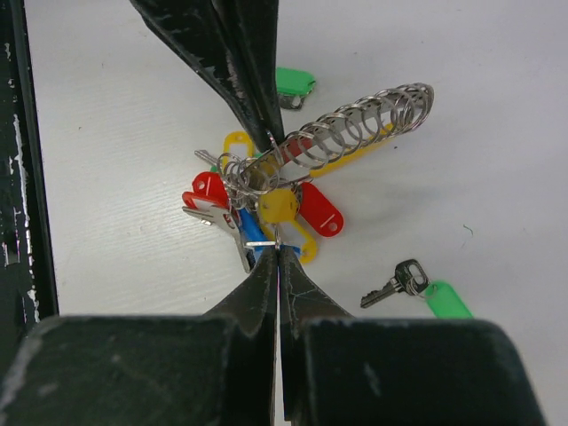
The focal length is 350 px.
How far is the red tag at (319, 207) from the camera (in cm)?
24.5
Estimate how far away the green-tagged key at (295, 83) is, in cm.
28.0
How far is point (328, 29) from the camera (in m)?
0.292
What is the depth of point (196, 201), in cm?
25.4
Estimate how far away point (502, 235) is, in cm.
25.3
